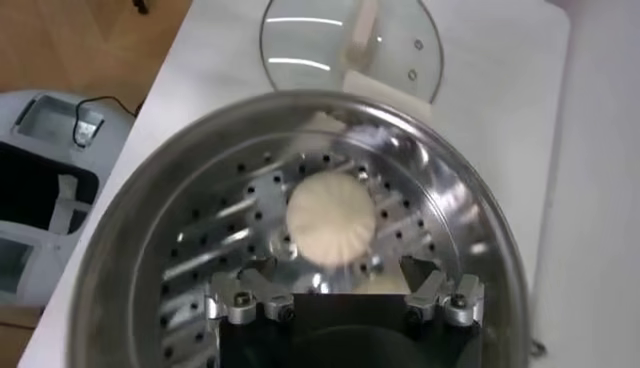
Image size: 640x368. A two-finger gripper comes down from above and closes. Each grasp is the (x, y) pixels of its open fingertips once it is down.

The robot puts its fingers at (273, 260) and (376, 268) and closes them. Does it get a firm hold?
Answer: No

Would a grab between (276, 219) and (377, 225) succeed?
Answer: Yes

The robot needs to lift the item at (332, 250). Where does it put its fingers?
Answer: [[300, 174], [357, 265]]

